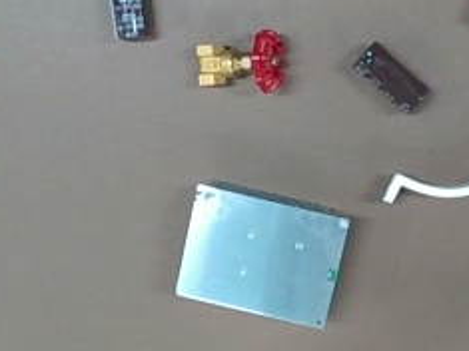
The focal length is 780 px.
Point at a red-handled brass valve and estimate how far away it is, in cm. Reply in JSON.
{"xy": [244, 64], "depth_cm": 65.1}
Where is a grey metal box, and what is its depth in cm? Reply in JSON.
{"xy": [268, 256], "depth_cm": 65.2}
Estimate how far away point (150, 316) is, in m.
0.70
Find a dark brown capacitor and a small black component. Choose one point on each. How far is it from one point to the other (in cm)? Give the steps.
Dark brown capacitor: at (392, 76), depth ≈ 64.2 cm
Small black component: at (126, 10), depth ≈ 64.8 cm
Gap in the image plane ≈ 22.8 cm
Depth gap = 64.8 - 64.2 = 0.6 cm
Distance = √(gap in the image plane² + depth gap²) = √(22.8² + 0.6²) = 22.8 cm
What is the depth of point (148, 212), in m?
0.69
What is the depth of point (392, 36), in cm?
65.9
